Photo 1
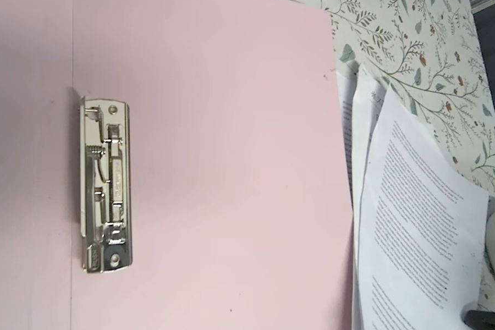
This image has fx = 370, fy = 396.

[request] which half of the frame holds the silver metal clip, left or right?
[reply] left
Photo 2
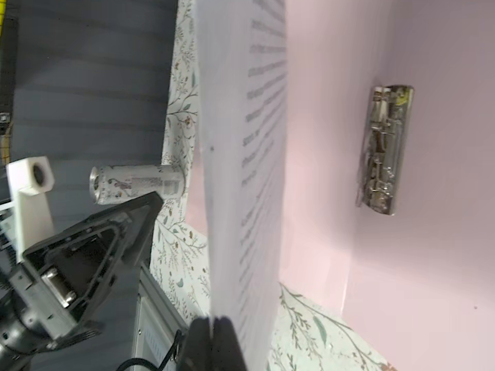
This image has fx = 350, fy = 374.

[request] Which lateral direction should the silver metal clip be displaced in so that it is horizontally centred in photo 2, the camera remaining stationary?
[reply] left
